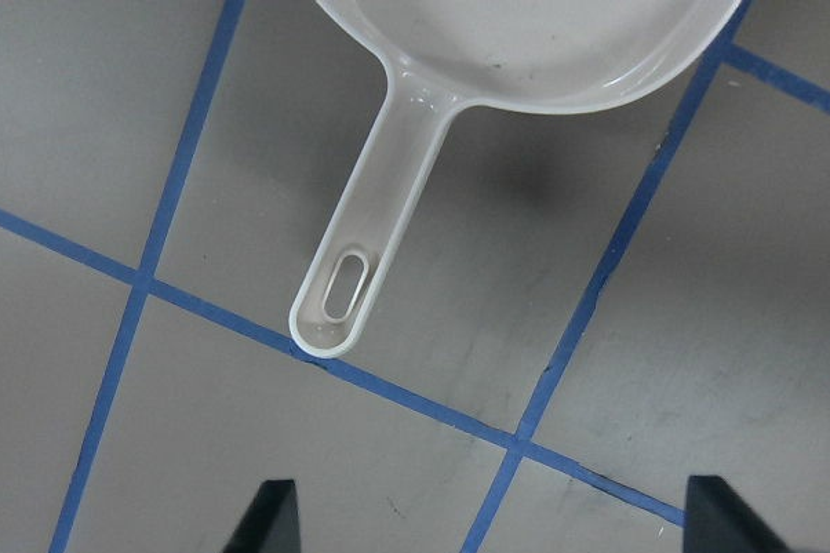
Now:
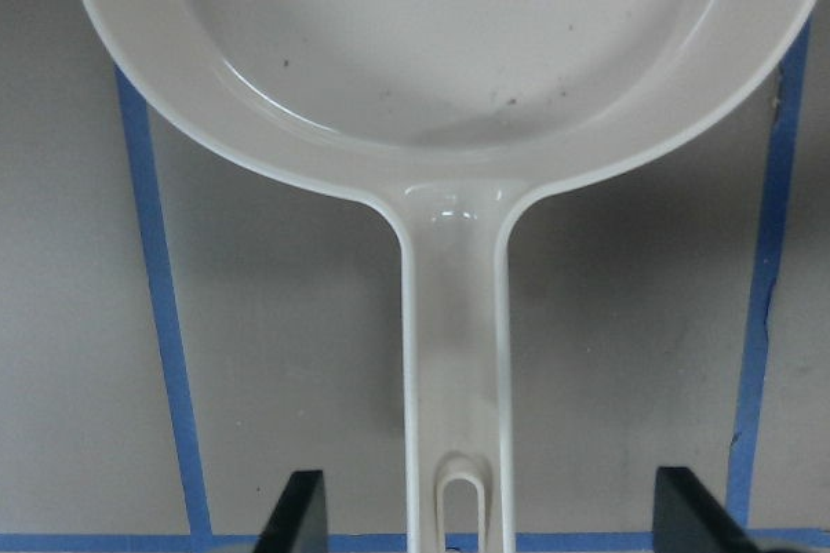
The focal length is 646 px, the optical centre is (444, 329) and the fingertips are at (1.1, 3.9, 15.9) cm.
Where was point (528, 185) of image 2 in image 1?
[477, 99]
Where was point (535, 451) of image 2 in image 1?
[409, 319]
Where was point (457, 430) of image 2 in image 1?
[366, 232]
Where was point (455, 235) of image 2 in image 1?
[420, 113]
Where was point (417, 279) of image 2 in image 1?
[385, 124]
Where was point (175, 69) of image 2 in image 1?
out of view
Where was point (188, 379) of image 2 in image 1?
[194, 153]
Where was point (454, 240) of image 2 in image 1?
[418, 116]
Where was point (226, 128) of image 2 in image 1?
out of view
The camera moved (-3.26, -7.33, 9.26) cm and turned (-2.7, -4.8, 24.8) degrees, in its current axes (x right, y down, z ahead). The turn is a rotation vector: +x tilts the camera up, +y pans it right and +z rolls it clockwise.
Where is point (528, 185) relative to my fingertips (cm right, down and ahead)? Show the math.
In image 1: (477, 99)
Lens distortion: small
Without the rotation = (477, 99) rotated by (2.7, 4.8, -24.8) degrees = (423, 61)
Parallax in y = 61 - 185 = -124 px
Pixels from centre = 61 - 329 = -268 px
Depth = (focal length × move down - pixels from centre × move ahead) / parallax = (646 × (-7.33) - (-268) × 9.26) / (-124) = (-4735.18 - (-2481.68)) / (-124) = -2253.5 / (-124) = 18.2 cm
Right of the camera = (x - centre x) × depth / focal length = (528 - 444) × 18.2 / 646 = 2.4 cm
Down from the camera = (y - centre y) × depth / focal length = (185 - 329) × 18.2 / 646 = -4.1 cm
Offset = (right, down, depth) - fingertips = (2.4, -4.1, 18.2) - (1.1, 3.9, 15.9) = (1.3, -8.0, 2.3) cm
Between the fingers? no
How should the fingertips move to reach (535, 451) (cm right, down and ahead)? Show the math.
In image 1: (409, 319)
Lens distortion: small
Without the rotation = (409, 319) rotated by (2.7, 4.8, -24.8) degrees = (454, 294)
Parallax in y = 294 - 451 = -157 px
Pixels from centre = 294 - 329 = -35 px
Depth = (focal length × move down - pixels from centre × move ahead) / parallax = (646 × (-7.33) - (-35) × 9.26) / (-157) = (-4735.18 - (-324.1)) / (-157) = -4411.08 / (-157) = 28.1 cm
Right of the camera = (x - centre x) × depth / focal length = (535 - 444) × 28.1 / 646 = 4.0 cm
Down from the camera = (y - centre y) × depth / focal length = (451 - 329) × 28.1 / 646 = 5.3 cm
Offset = (right, down, depth) - fingertips = (4.0, 5.3, 28.1) - (1.1, 3.9, 15.9) = (2.9, 1.4, 12.2) cm
Between the fingers? no
